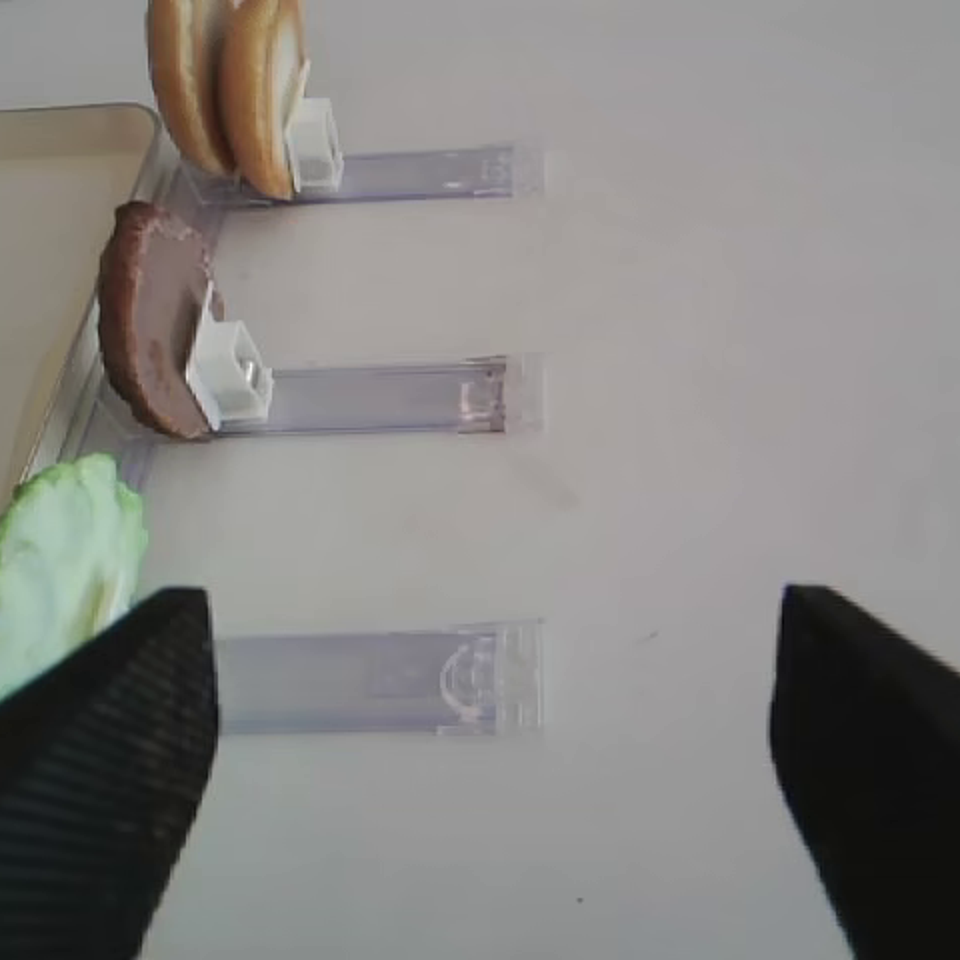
Would you say the lettuce at (53, 571) sits to the right of the claw? Return a boolean. False
which direction should the gripper slide sideways so it gets farther from the meat patty at (153, 347)? Right
To get the meat patty at (153, 347) to the lettuce at (53, 571), which way does it have to go in the frame: down or up? Down
